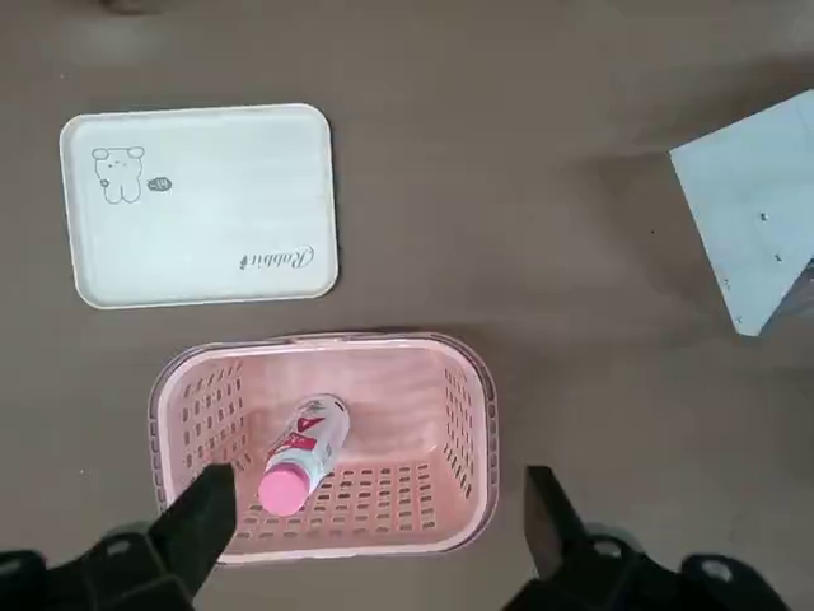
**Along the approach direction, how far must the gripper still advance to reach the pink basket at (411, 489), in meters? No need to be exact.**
0.36 m

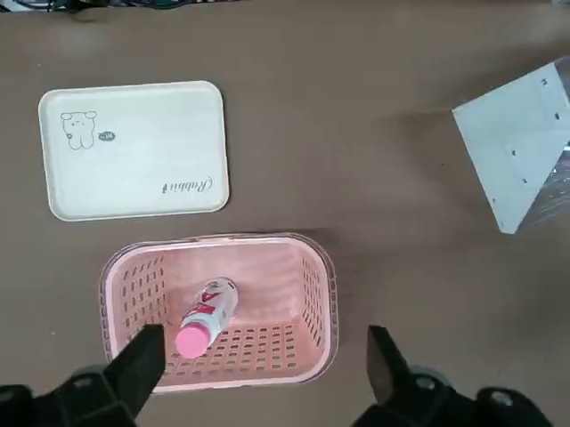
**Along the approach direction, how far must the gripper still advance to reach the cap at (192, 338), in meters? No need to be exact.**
0.24 m

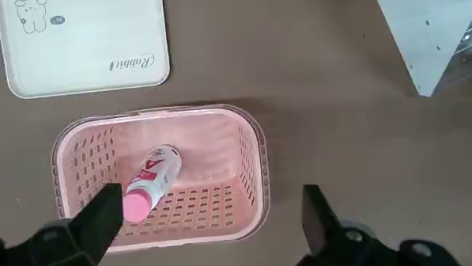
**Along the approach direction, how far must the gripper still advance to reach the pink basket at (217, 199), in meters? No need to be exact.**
0.36 m

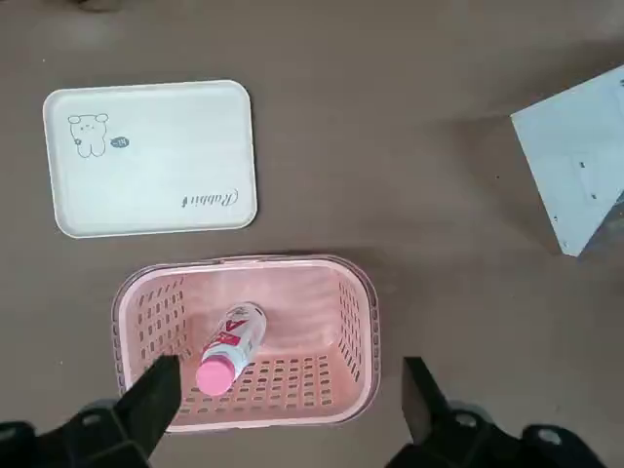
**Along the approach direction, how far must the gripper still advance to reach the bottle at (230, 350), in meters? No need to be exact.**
0.25 m

